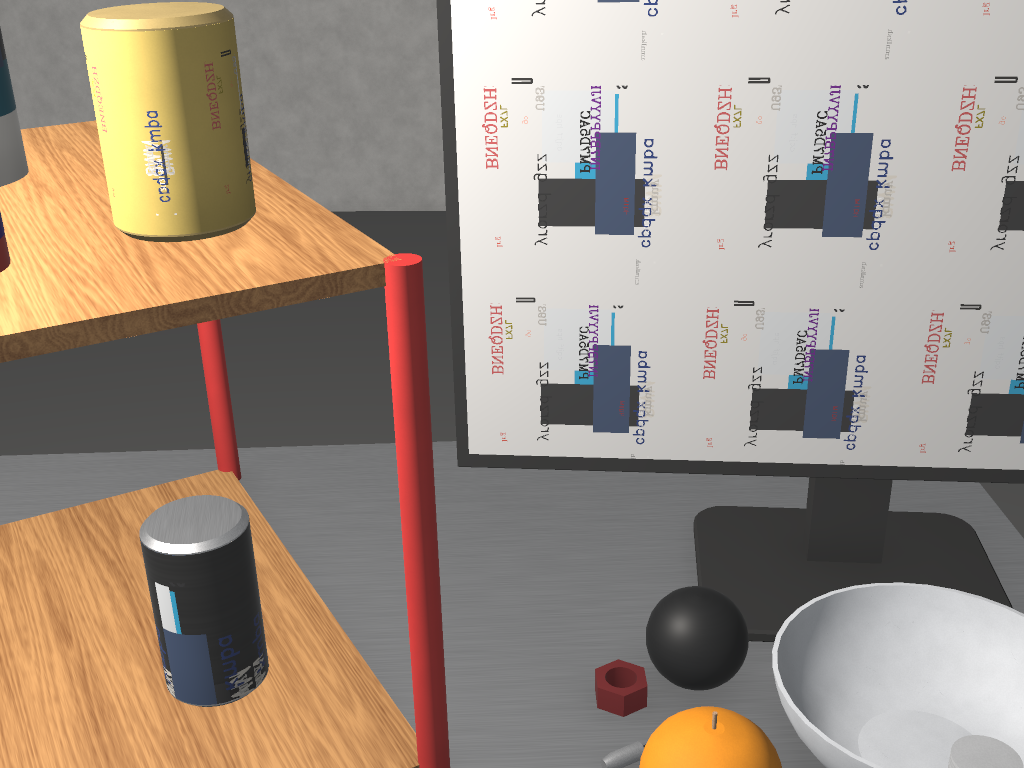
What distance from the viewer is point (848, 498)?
857 mm

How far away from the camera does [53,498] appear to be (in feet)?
3.32

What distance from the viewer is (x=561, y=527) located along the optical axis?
3.121 feet

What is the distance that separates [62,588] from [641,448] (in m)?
0.44

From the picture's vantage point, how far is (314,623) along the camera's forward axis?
0.82 metres

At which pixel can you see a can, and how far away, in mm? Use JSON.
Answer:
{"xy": [205, 599], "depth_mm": 705}

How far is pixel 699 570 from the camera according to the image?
2.872 feet

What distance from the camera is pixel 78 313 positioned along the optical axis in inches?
19.98

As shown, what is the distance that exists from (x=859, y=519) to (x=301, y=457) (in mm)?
497

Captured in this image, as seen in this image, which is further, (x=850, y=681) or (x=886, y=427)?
(x=886, y=427)

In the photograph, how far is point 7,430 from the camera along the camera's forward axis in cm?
253.4

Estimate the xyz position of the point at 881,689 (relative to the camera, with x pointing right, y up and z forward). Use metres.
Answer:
(0.238, -0.197, 0.750)

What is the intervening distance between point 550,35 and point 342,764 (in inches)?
18.24

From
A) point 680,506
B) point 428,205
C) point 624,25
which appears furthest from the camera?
point 428,205

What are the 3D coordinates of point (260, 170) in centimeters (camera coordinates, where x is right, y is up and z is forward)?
(-15.7, 13.3, 72.7)

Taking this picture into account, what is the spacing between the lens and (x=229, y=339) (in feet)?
9.78

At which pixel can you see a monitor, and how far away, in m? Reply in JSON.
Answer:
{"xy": [746, 265], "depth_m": 0.779}

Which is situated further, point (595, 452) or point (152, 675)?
point (595, 452)

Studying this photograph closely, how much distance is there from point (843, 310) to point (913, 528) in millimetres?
232
